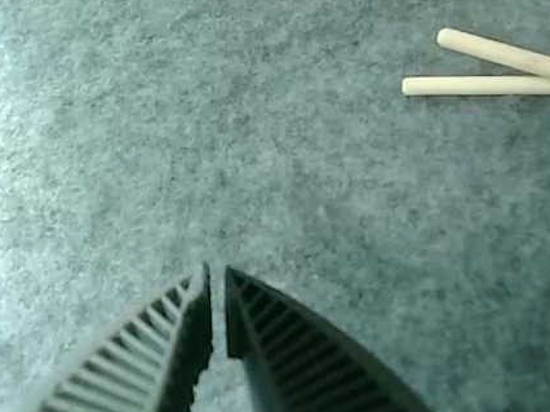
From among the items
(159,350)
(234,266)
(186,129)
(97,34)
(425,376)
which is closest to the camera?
(159,350)

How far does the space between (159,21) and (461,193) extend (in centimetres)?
13.2

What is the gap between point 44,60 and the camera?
234 mm

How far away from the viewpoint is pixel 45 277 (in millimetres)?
196

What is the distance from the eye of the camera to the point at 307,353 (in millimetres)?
101

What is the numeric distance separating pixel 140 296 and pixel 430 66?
0.12m

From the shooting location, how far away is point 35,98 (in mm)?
228

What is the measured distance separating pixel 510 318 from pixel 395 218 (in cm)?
4.0

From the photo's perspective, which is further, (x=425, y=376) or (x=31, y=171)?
(x=31, y=171)

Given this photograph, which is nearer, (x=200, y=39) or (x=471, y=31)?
(x=471, y=31)

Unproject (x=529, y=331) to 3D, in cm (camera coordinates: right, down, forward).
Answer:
(6.4, 3.1, 14.9)

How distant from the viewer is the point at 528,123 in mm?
167

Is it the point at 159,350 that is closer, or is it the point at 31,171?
the point at 159,350

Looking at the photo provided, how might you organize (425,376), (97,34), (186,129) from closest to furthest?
(425,376), (186,129), (97,34)

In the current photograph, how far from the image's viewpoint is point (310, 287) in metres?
0.17

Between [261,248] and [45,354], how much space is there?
0.08 meters

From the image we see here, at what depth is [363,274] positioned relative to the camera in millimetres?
166

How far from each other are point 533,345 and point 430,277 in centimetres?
3.0

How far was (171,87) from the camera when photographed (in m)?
0.21

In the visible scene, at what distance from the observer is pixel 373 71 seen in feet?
0.62

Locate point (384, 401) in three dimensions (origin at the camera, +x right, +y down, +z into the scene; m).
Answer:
(0.016, 0.029, 0.090)

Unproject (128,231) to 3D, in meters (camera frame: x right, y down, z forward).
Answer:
(-0.049, 0.009, 0.193)

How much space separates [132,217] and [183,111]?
4.1 cm
